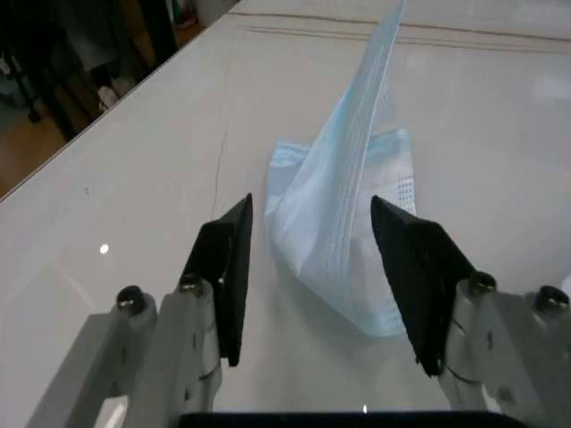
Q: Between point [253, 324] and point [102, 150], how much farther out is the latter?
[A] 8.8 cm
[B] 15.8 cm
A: A
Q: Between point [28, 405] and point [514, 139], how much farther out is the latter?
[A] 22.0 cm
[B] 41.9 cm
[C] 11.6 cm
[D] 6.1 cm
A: D
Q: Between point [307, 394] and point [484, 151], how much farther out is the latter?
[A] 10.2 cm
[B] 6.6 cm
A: B
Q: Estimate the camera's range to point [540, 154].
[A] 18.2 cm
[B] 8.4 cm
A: A
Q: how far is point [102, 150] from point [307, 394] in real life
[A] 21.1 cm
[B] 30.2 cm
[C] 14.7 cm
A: A
